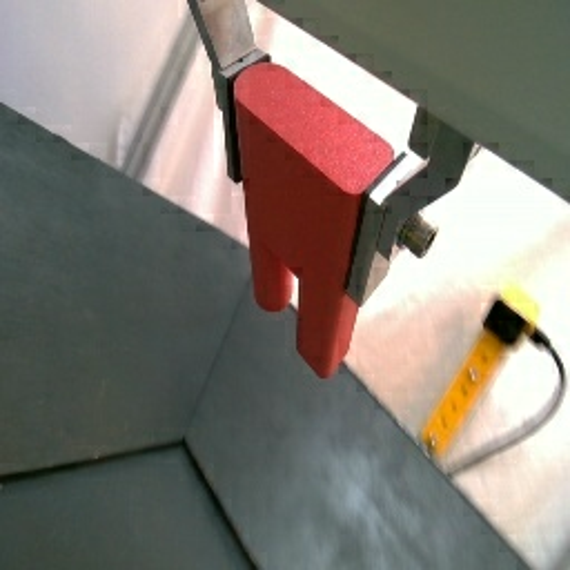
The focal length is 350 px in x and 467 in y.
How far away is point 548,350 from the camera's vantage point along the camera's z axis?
0.393 m

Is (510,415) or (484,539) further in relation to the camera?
(510,415)

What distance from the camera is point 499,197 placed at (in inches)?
18.35

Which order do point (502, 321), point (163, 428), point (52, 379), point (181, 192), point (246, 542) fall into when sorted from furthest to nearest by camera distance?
point (181, 192) → point (502, 321) → point (163, 428) → point (246, 542) → point (52, 379)

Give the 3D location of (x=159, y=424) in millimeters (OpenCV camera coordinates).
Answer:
(-125, 107, 363)

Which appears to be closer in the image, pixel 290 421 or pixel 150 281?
pixel 150 281

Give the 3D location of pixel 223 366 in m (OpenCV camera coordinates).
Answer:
(-0.070, 0.075, 0.444)

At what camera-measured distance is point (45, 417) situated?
269 millimetres

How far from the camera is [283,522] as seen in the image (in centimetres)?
34.9

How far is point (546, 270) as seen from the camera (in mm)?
435

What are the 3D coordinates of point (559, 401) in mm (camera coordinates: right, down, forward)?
(332, 101, 407)

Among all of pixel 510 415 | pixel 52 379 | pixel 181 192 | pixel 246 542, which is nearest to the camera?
pixel 52 379

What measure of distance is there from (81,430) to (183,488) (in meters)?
0.112

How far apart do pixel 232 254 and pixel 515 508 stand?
0.438 meters

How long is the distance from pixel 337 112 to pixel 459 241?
0.424 m

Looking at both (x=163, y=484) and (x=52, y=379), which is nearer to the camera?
(x=52, y=379)

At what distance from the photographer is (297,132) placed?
4.64 inches

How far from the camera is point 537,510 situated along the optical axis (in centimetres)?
41.8

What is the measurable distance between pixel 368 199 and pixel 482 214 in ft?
1.469

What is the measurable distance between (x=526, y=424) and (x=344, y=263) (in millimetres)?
441

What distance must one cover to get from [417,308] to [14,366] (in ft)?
1.505

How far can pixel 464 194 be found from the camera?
1.596ft

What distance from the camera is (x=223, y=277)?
479mm
